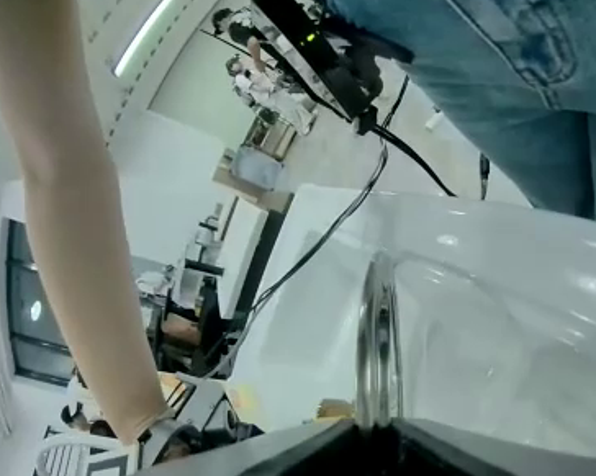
**Question:** Calculate the distance from the spot at pixel 454,460 to the spot at pixel 336,431. In millimeters, please. No need to be exact.
**Answer:** It comes to 47 mm.

**Question:** Which of these two is further from the camera: the spot at pixel 202,424, the spot at pixel 261,445?
**Answer:** The spot at pixel 202,424 is further.

**Question:** Depth reading at the spot at pixel 231,462 in millimeters? No need to be exact.
**Answer:** It's about 56 mm away.

